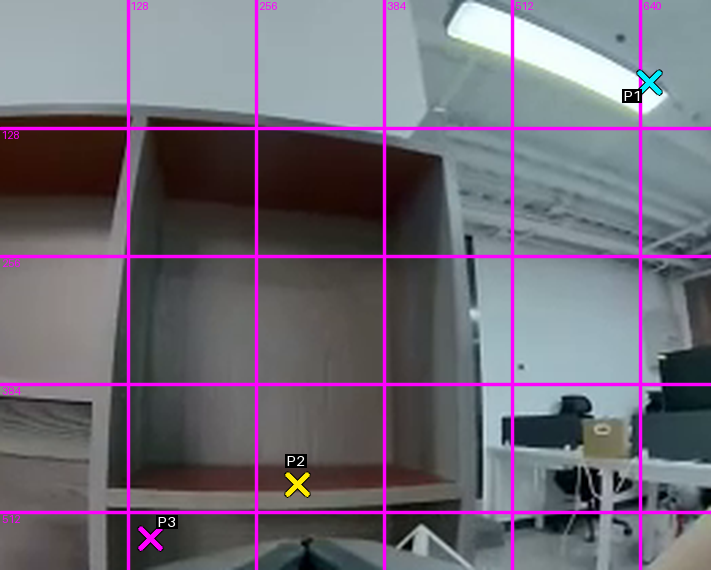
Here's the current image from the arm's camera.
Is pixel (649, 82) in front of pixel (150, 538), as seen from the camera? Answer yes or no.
no
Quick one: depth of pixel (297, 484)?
Close to 26.0 centimeters.
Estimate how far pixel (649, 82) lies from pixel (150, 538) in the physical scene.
Somewhere around 234.0 centimeters.
